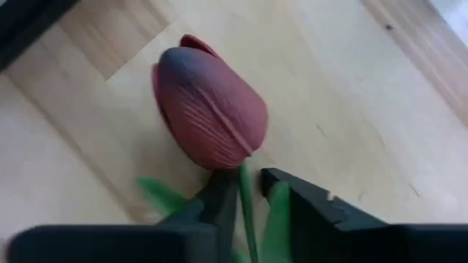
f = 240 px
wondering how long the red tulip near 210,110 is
It measures roughly 46 millimeters.
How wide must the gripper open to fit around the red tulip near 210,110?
32 millimeters or so.
